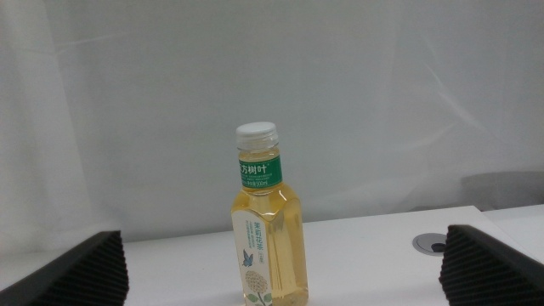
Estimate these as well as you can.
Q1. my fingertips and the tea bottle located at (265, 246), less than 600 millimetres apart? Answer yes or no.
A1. Yes.

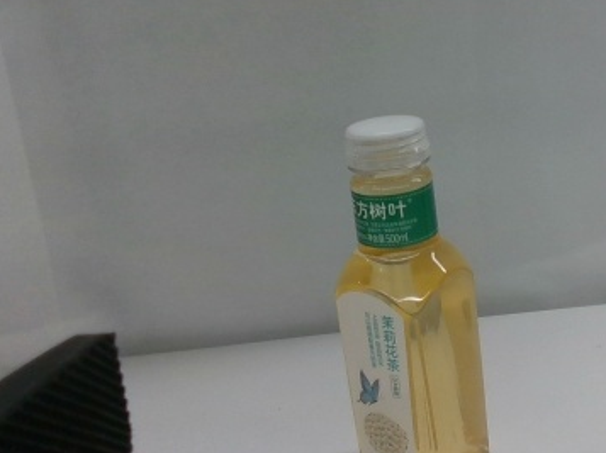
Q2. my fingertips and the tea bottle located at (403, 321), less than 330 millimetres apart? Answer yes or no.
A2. Yes.

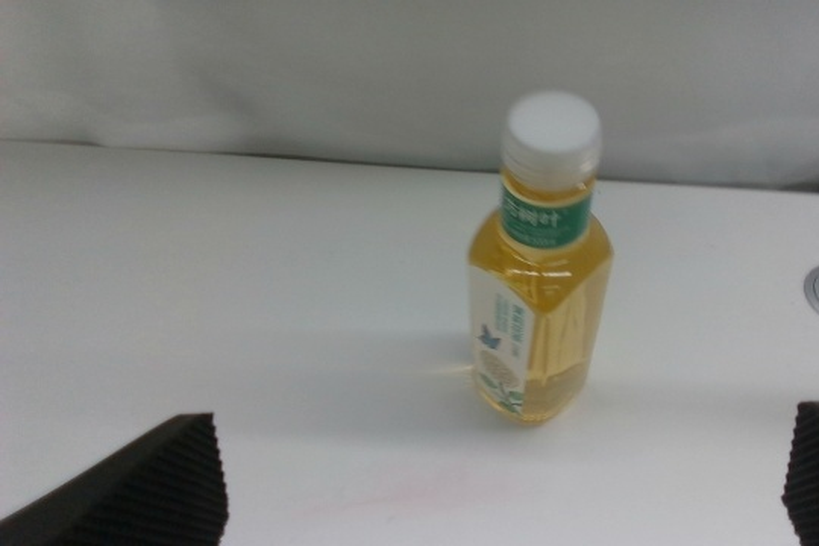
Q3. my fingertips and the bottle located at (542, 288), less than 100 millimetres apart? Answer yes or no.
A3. No.

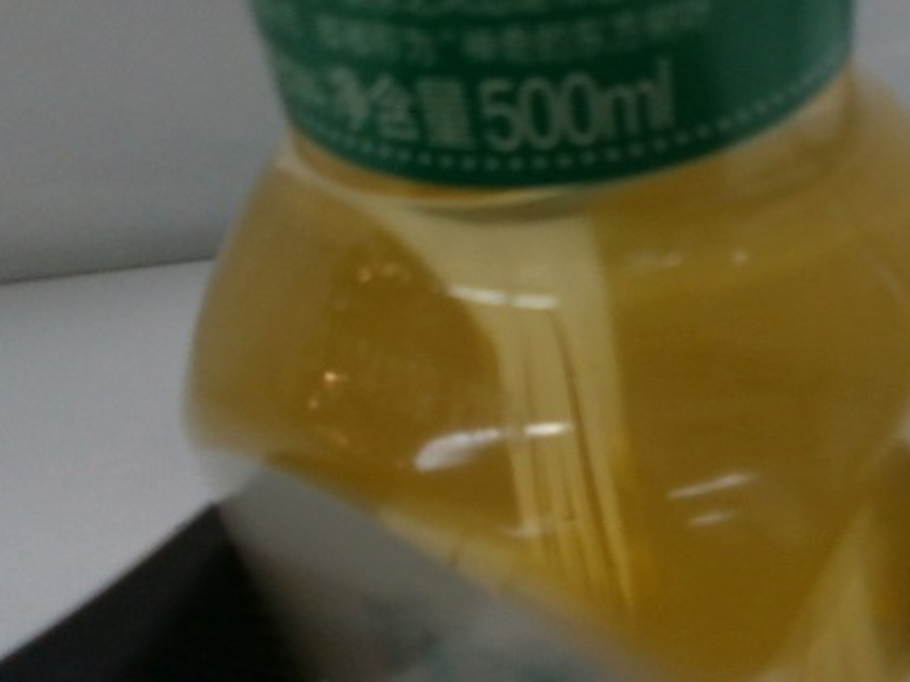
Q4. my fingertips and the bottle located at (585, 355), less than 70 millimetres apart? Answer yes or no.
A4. No.

